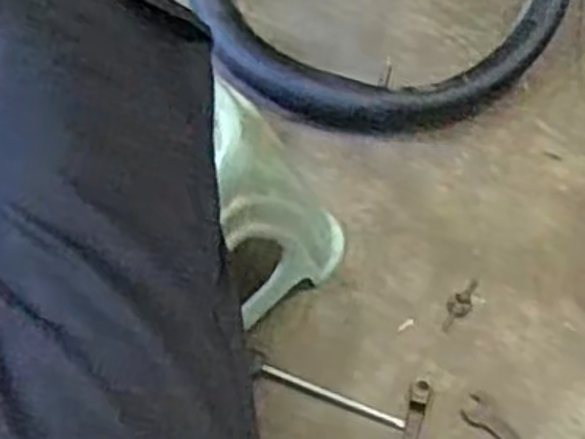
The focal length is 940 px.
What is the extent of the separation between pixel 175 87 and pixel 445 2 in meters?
0.422

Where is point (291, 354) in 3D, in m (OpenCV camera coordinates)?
(0.002, 0.111, 0.797)

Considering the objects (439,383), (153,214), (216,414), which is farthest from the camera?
(439,383)

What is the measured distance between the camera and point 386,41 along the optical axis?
36.29 inches

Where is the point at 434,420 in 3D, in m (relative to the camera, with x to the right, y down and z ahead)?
(0.117, 0.164, 0.768)

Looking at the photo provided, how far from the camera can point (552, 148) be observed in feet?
2.821

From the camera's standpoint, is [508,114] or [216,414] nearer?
[216,414]

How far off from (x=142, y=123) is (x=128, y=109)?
0.012m

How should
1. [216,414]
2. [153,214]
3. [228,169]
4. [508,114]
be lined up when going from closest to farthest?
[216,414], [153,214], [228,169], [508,114]

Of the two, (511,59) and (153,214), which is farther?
(511,59)

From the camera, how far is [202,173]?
589 mm

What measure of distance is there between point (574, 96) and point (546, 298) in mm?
210

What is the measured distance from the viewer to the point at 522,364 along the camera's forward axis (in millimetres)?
782

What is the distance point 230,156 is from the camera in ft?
2.092

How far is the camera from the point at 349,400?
0.783 meters

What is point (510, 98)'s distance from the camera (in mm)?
887

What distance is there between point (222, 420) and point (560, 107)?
533 millimetres

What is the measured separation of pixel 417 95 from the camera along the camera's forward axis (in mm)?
850

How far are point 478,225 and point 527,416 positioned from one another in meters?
0.174

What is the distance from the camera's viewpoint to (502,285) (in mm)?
812

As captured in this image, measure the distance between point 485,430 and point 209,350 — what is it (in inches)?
13.34

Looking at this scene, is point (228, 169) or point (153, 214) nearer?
point (153, 214)

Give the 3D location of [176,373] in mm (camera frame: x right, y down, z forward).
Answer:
(-55, 76, 486)
